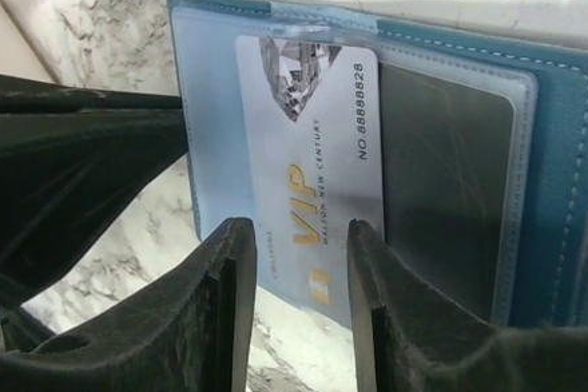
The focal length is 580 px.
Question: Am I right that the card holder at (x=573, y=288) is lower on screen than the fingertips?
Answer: yes

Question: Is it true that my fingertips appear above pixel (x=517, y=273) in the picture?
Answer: yes

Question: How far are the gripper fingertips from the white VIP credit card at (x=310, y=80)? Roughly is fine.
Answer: 4 cm

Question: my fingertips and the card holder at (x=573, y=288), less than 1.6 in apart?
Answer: no

